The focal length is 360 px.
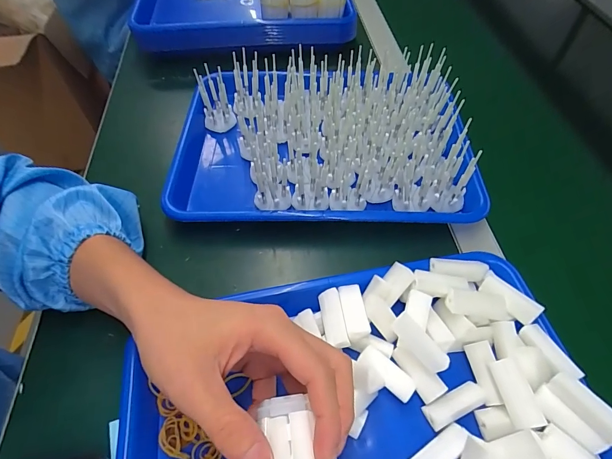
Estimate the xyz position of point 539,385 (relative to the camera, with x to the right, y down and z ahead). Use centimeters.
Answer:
(17.0, 11.3, 26.1)

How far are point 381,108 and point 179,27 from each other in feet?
1.029

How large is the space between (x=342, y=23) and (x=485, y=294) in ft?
1.418

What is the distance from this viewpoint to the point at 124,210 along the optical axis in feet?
1.102

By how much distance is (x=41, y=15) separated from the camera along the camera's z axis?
1259 millimetres

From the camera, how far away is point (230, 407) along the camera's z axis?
18.6 cm

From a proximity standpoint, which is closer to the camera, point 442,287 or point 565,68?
point 442,287

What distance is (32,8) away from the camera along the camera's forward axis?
1.253 m

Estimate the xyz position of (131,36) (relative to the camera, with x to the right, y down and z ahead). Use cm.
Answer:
(-25.7, -28.4, 52.9)

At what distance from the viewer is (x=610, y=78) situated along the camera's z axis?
1.272 m

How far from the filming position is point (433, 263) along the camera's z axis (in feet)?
1.017

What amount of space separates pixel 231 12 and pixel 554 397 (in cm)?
77.5

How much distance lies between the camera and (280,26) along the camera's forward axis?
1.714 ft

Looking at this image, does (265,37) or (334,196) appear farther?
(265,37)

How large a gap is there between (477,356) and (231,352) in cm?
19.3

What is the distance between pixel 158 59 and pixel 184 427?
1.678 ft

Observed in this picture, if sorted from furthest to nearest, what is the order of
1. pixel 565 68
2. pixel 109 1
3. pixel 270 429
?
pixel 565 68 > pixel 109 1 > pixel 270 429

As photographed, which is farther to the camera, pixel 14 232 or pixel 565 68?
pixel 565 68

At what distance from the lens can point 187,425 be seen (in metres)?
0.262

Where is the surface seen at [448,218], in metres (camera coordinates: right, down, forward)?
(0.141, -0.011, 0.353)

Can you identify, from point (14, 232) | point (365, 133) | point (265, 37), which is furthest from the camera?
point (265, 37)

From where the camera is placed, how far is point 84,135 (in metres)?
1.200

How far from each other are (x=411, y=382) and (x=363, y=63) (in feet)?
1.177
